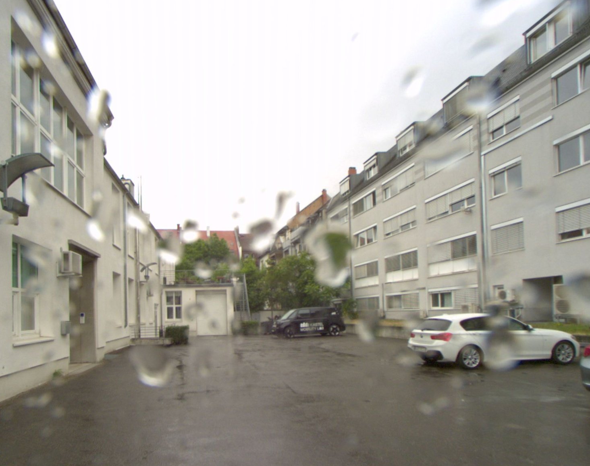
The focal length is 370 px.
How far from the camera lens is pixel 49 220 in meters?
7.99

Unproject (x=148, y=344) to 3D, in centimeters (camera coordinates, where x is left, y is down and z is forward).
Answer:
(686, 510, 1570)

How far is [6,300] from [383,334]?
19057 mm

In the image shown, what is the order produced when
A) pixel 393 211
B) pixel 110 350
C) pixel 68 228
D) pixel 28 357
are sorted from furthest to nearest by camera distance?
pixel 393 211
pixel 110 350
pixel 68 228
pixel 28 357

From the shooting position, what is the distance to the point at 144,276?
838 inches

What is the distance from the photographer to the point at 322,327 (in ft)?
76.0

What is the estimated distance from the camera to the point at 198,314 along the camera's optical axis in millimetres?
27872

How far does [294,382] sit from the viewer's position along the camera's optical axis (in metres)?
8.45

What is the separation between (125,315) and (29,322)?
30.1ft

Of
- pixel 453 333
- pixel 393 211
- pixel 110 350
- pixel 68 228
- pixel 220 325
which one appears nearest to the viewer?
pixel 68 228

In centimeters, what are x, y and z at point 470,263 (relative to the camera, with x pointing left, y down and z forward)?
(-1008, 200, 2375)

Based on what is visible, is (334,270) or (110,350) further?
(334,270)

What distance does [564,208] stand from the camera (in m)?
18.9

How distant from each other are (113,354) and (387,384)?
10955 millimetres

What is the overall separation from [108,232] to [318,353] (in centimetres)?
1005

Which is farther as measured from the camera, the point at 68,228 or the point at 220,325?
the point at 220,325

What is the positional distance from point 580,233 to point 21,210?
2251cm

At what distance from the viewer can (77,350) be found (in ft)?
33.5

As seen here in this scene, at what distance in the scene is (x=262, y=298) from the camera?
39.3m

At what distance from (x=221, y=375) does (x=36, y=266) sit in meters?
5.40

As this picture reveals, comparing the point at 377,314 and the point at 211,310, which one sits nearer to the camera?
the point at 211,310

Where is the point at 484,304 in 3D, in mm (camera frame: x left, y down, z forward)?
(-10406, 4149, 22248)

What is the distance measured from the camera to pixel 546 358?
34.0 feet
